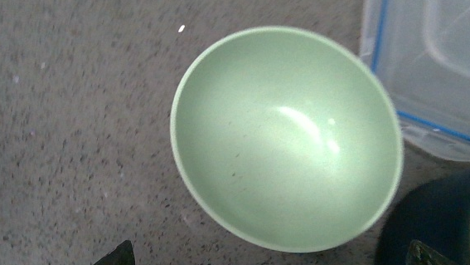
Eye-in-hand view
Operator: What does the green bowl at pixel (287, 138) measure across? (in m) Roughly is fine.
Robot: 0.13 metres
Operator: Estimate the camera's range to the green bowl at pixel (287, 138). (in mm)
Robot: 230 millimetres
